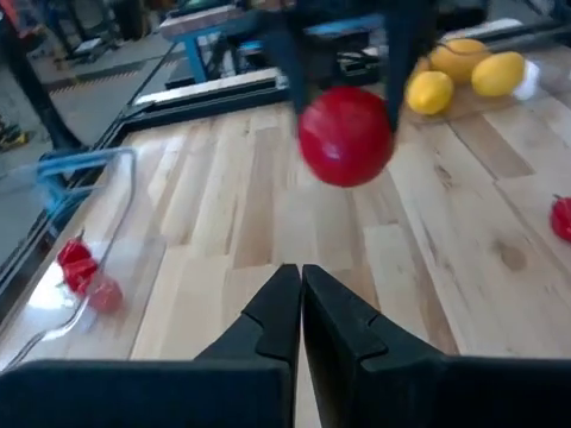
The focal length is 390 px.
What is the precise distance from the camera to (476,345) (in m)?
0.26

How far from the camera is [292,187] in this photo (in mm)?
447

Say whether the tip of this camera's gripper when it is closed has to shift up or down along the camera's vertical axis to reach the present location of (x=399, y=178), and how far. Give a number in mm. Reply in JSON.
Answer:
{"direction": "up", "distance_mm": 58}

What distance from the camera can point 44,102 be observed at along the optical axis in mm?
2715

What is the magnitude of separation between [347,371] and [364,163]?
8.10 inches

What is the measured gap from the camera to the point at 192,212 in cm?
44.7

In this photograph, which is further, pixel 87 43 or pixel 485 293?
pixel 87 43

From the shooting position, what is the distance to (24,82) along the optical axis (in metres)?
2.61

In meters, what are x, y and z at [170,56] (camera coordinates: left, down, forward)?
(1.265, -1.734, 4.179)

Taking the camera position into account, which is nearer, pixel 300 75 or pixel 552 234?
pixel 300 75

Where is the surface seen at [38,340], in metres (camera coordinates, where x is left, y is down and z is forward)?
(0.221, 0.114, 0.331)

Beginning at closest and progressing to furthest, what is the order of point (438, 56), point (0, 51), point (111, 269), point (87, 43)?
point (111, 269), point (438, 56), point (0, 51), point (87, 43)

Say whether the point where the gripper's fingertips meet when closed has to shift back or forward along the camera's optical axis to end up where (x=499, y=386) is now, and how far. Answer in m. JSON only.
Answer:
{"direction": "back", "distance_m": 0.073}

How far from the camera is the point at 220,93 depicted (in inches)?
26.86

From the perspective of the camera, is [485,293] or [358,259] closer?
[485,293]

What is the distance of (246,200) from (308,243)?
0.11 meters

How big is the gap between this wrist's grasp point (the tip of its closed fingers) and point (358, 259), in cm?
23.9

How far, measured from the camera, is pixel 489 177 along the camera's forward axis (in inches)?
15.44

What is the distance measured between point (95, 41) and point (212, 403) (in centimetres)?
587.1

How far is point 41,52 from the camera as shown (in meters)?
4.35

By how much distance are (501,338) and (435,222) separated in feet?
0.40

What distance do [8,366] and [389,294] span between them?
324 mm

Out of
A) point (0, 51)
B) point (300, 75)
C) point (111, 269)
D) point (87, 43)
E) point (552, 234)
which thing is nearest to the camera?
point (300, 75)

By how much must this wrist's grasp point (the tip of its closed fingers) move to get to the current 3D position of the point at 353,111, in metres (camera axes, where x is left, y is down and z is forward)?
(-0.039, -0.086, 0.142)

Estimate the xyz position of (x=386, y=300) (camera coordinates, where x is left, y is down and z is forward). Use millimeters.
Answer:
(-77, 67, 301)

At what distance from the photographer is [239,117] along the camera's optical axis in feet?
2.08

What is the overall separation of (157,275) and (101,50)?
568.1 cm
